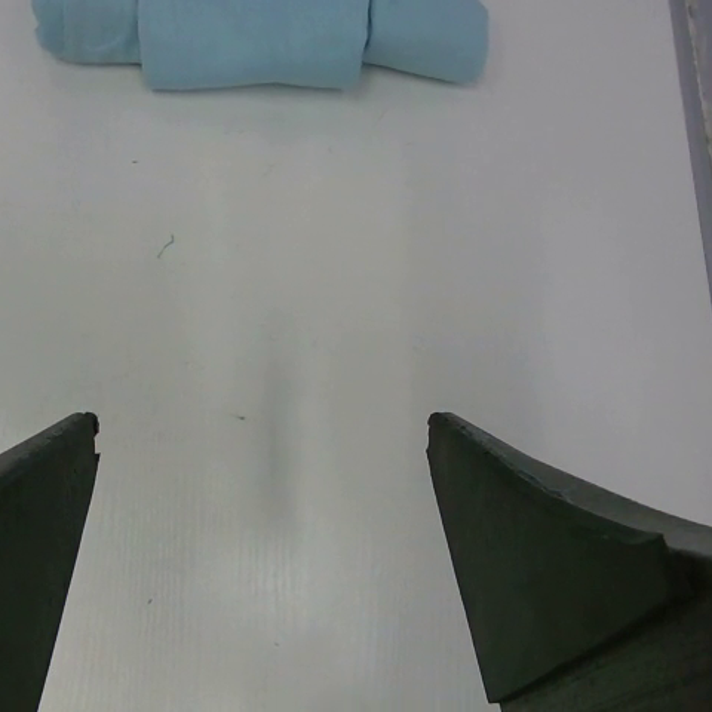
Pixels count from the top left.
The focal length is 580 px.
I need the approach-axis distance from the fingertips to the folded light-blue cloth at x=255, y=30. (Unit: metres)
About 0.276 metres.

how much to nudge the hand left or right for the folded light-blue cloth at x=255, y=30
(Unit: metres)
0.005 metres left.

